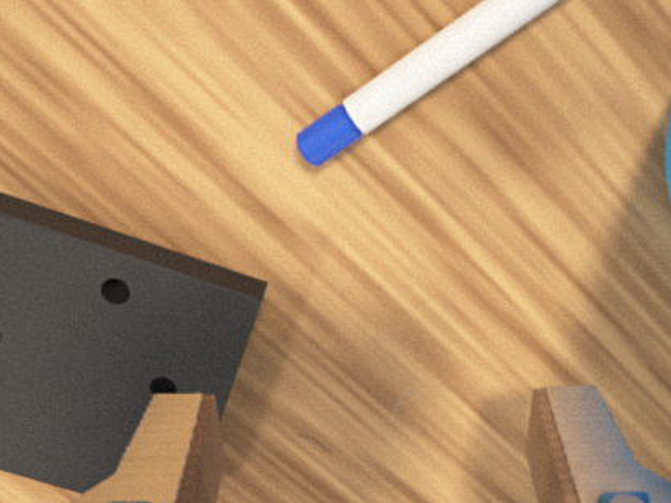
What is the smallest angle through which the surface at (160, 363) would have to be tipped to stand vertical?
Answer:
90 degrees
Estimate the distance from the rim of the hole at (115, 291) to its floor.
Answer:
0.7 centimetres
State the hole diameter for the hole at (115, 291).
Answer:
0.5 centimetres
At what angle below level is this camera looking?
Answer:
69 degrees
